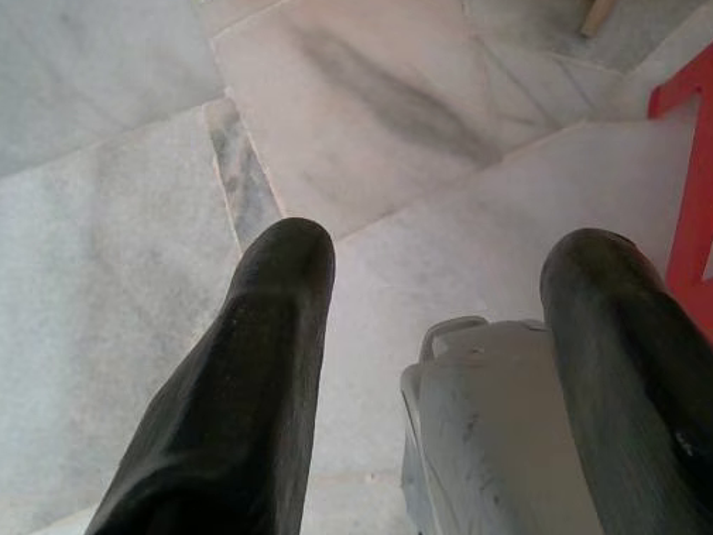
[INFO] direct distance pixel column 160, row 9–pixel column 479, row 225 (inches): 17
[INFO] depth reading for pixel column 342, row 226 (inches): 23
[INFO] depth to pixel column 219, row 134 (inches): 24
[INFO] true distance pixel column 219, row 134 to pixel column 386, row 170 (inches): 7
